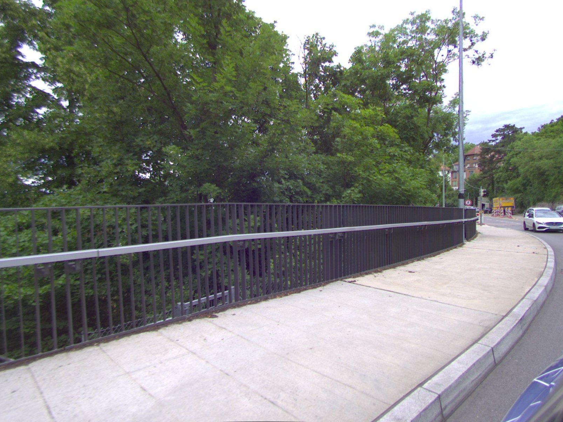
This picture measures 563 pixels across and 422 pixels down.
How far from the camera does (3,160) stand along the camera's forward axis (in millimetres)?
12009

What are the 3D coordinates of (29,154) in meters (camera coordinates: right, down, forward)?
(-9.46, -2.05, 12.66)

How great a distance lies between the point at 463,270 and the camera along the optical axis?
24.3 ft

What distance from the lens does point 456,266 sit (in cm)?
801

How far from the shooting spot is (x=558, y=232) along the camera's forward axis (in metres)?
22.0

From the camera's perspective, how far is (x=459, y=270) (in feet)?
24.5

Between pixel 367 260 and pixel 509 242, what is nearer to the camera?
pixel 367 260

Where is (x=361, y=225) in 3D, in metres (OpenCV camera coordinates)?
(1.45, 0.25, 6.46)

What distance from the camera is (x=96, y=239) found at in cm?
926

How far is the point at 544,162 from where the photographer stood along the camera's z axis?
55.9m

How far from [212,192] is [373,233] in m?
3.30

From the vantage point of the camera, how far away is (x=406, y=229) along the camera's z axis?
8.44 metres

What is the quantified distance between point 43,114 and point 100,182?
371cm

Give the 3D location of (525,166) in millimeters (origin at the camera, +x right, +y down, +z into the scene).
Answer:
(47264, -8374, 70102)

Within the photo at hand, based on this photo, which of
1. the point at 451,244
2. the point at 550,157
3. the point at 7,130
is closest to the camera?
the point at 451,244

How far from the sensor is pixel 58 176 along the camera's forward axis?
1344cm

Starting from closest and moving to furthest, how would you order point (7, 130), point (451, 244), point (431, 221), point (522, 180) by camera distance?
point (431, 221) < point (451, 244) < point (7, 130) < point (522, 180)

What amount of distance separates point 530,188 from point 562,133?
11.4 metres

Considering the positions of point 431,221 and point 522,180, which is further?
point 522,180

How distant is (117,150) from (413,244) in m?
7.14

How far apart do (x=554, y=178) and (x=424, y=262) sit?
6485cm

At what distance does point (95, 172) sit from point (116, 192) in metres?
1.72

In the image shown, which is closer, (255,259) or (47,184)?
(255,259)
